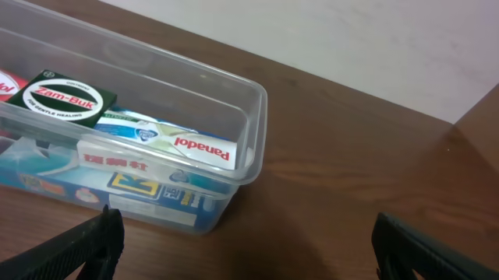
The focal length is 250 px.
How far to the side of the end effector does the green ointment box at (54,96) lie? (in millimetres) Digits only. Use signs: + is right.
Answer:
-160
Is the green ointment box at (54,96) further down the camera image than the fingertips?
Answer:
no
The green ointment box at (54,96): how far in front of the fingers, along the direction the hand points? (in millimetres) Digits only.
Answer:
131
